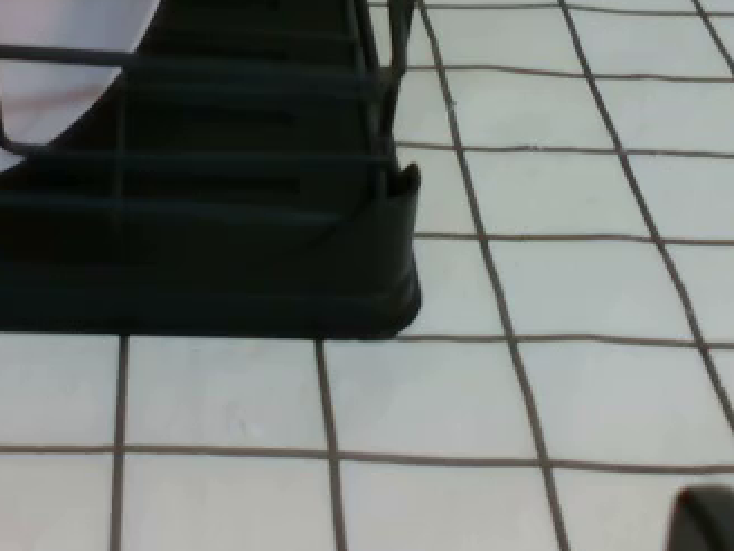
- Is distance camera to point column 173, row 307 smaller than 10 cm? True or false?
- False.
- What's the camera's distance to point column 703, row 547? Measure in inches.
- Around 4.3 in.
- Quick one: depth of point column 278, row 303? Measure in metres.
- Around 0.334 m.
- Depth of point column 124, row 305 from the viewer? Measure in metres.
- Around 0.328 m.
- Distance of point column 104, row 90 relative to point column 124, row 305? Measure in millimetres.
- Around 60 mm.
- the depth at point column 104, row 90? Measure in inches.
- Around 13.7 in.
